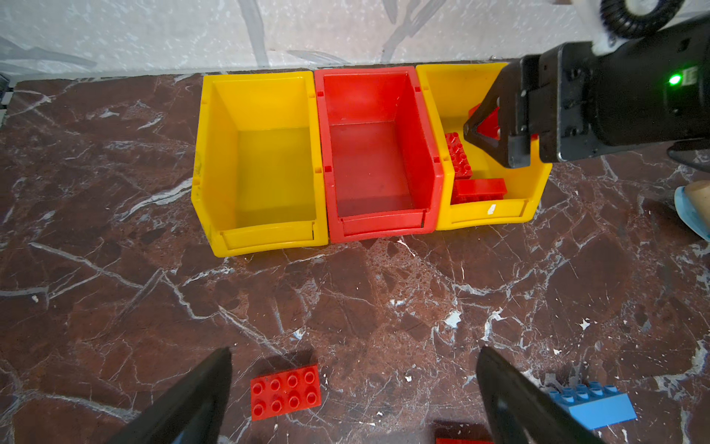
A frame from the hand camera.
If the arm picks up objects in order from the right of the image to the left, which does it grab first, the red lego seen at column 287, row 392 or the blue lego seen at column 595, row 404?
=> the blue lego
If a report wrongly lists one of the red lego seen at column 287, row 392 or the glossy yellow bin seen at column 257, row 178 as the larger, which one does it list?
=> the red lego
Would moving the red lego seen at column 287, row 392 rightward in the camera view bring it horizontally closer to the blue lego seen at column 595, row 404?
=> yes
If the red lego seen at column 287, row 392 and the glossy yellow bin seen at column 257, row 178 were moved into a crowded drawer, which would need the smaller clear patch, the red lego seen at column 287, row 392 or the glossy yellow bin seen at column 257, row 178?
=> the red lego
